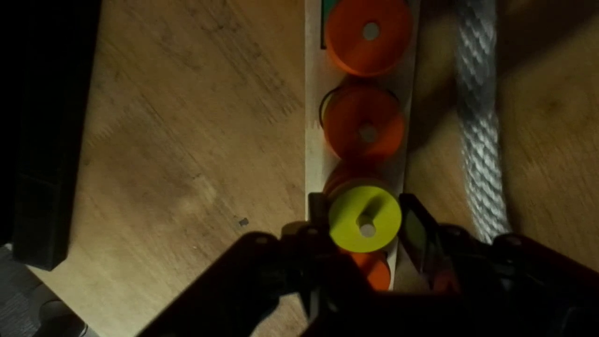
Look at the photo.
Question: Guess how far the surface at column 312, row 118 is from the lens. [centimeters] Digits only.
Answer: 18.4

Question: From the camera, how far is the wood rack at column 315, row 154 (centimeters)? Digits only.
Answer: 19.0

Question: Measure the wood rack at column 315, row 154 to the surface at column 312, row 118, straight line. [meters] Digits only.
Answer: 0.020

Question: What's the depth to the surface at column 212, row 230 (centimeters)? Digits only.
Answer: 21.8

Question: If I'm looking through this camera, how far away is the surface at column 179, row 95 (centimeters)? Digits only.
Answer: 19.1

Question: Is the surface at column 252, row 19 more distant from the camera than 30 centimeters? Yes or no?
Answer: no

